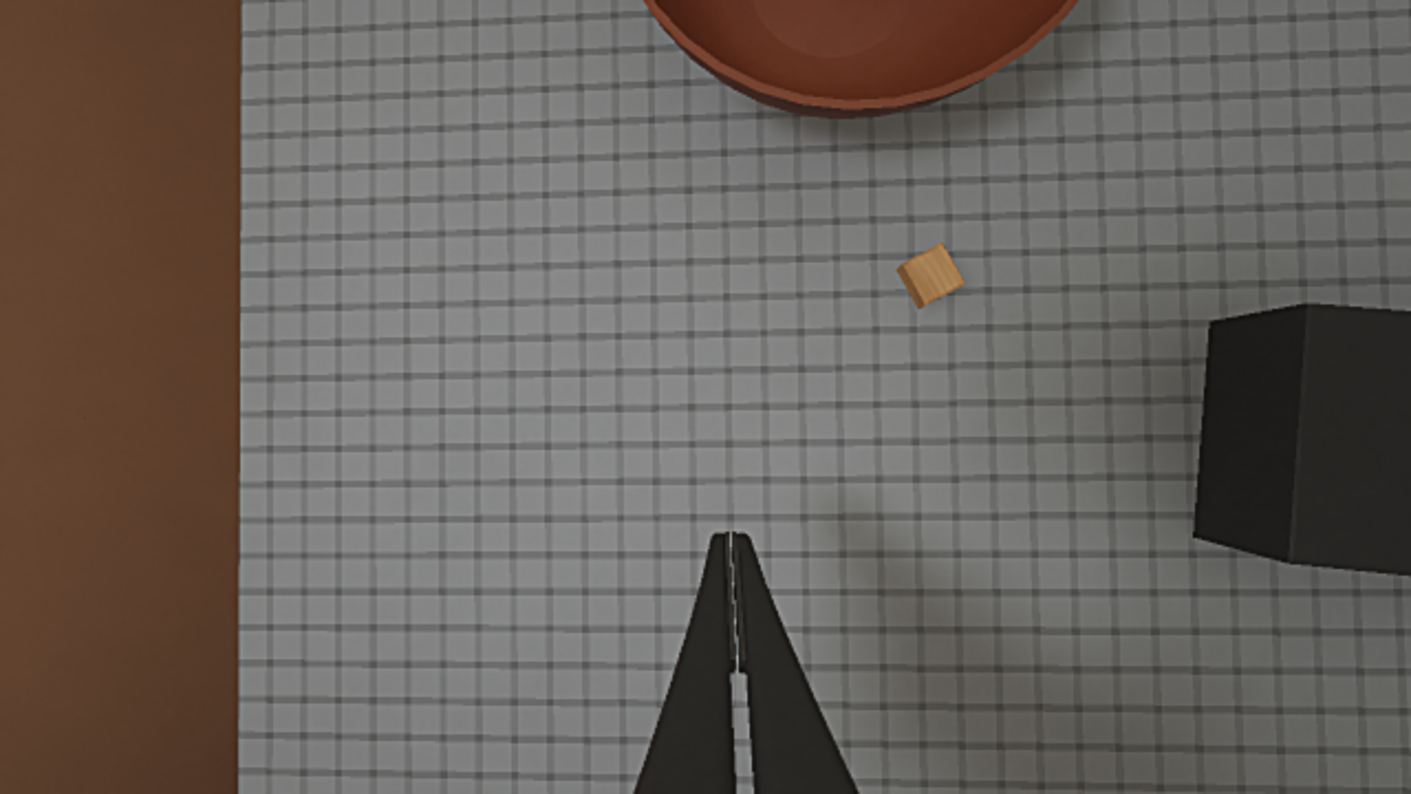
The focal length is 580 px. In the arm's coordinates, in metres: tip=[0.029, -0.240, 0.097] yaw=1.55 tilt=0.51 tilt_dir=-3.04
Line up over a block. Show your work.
Block: at (931, 276)
Going straight down, the gripper lands at: (732, 492)
Offset right in the picture ≈ 0.079 m
Offset up in the picture ≈ 0.093 m
Picture right, in the arm's axes = (cos(yaw), sin(yaw)) = (cos(1.55), sin(1.55)) = (0.021, 1.000)
Picture up, in the arm's axes = (-sin(yaw), cos(yaw)) = (-1.000, 0.021)
Move = offset right × picture right + offset up × picture up = 0.079 × (0.021, 1.000) + 0.093 × (-1.000, 0.021) = (-0.091, 0.081) m
New position = tip + move = (0.029, -0.240) + (-0.091, 0.081) = (-0.062, -0.159) m
Length of the move = √((-0.091)² + 0.081²) = 0.122 m
Lined up already (within 0.02 m)? 0.122 ≥ 0.02, so no
